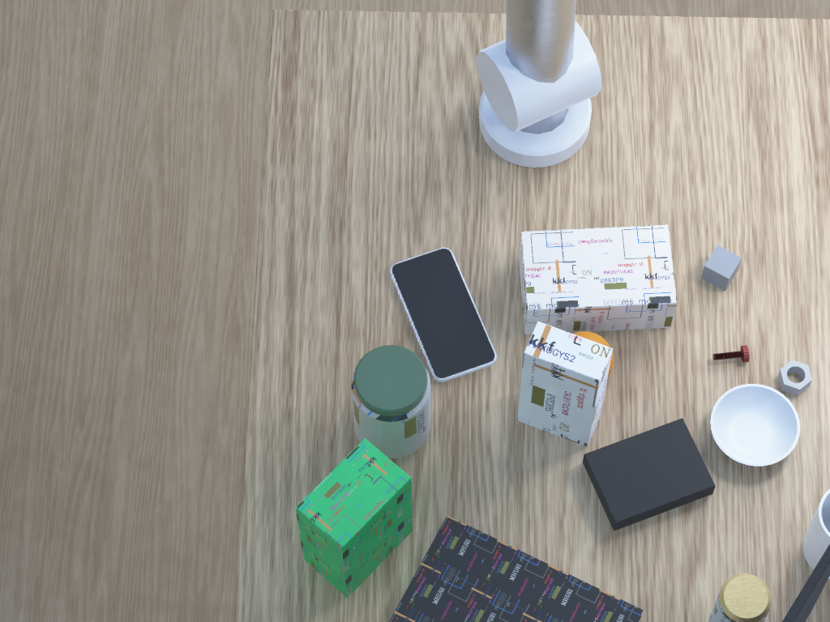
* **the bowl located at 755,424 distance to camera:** 2.38 m.
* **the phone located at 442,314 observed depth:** 2.44 m.
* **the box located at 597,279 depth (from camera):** 2.39 m.
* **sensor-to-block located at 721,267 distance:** 2.44 m.
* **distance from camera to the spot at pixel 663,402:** 2.40 m.
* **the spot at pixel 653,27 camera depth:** 2.62 m.
